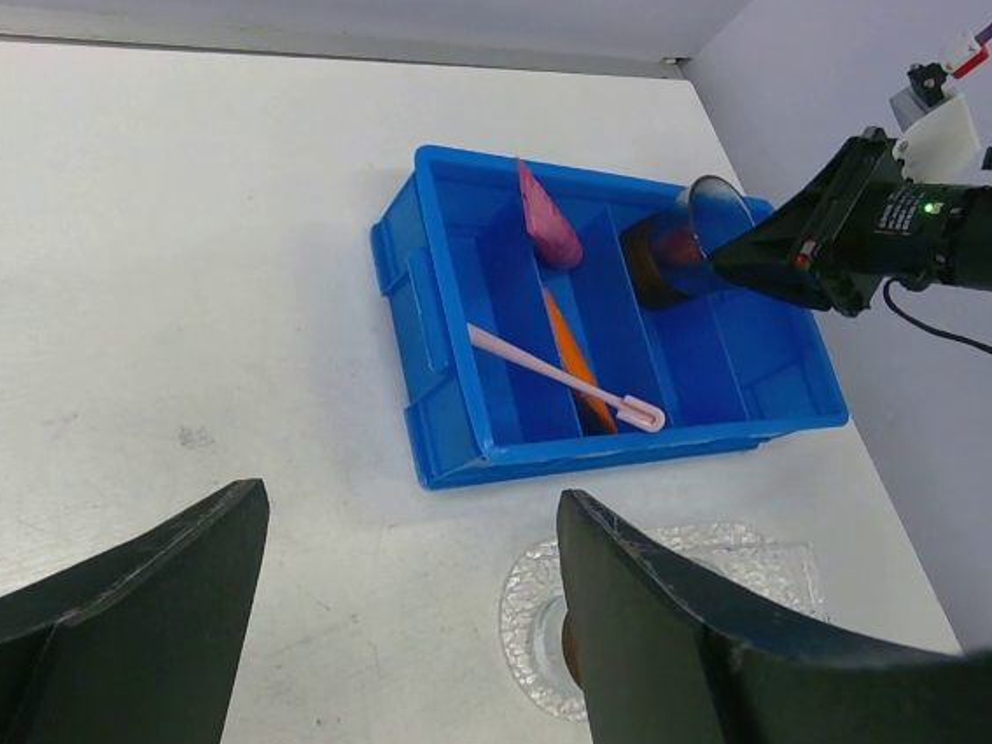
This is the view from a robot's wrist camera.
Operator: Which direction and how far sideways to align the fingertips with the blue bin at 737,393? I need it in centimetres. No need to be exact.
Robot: 23cm to the right
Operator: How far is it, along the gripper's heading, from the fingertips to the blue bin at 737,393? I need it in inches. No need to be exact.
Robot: 11in
